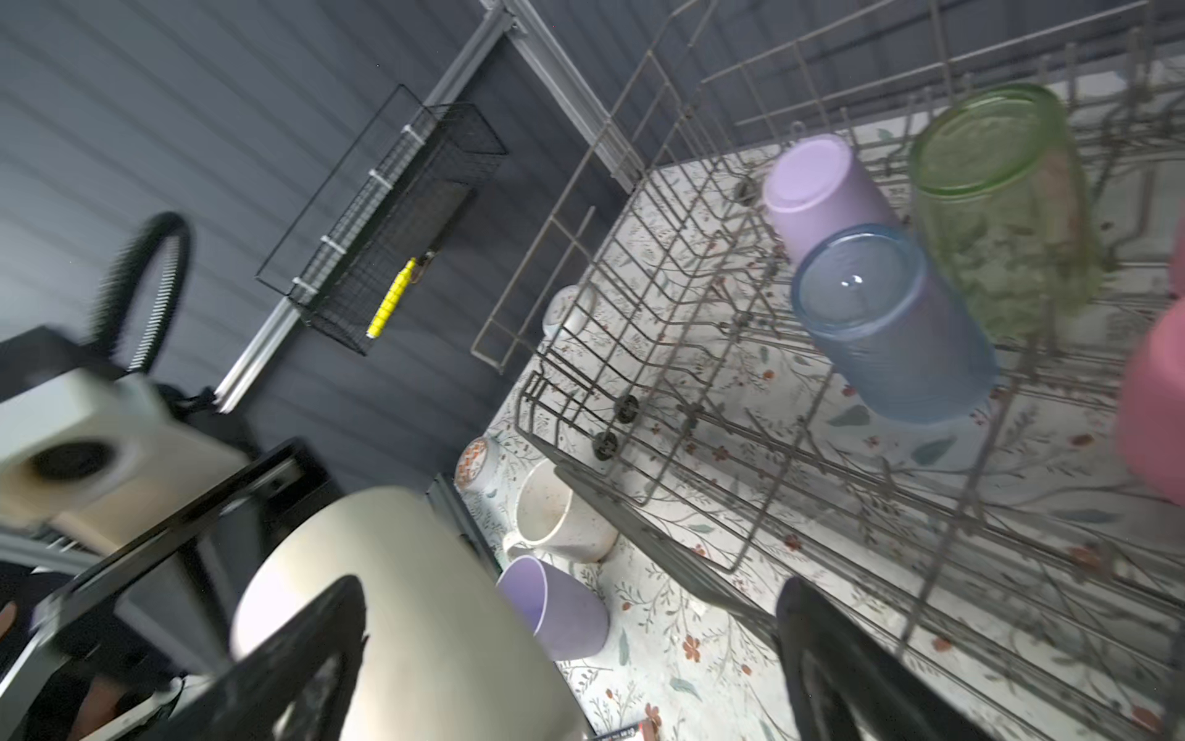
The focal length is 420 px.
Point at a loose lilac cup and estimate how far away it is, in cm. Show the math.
Pixel: (554, 610)
Edge pixels: (523, 556), (595, 654)
Size in the image = √((595 - 523)² + (654 - 556)²) = 122 px
True size ≈ 11.3 cm
Distance = focal length × true size / size in the image = 420 × 11.3 / 122 = 38.9 cm
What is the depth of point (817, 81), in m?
0.555
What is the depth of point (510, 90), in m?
0.770
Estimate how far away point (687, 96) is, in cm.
69.5
